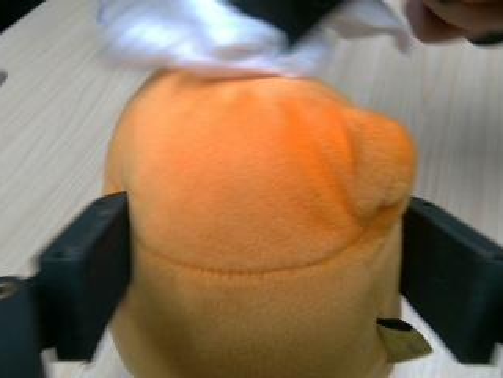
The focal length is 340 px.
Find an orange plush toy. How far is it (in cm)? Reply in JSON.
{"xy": [263, 170], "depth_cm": 6.9}
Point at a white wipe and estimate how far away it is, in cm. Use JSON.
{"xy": [194, 35], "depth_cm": 9.4}
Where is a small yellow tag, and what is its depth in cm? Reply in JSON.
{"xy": [407, 345], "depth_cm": 8.3}
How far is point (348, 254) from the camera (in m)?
0.071
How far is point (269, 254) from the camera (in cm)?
7.0
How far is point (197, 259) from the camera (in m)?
0.072
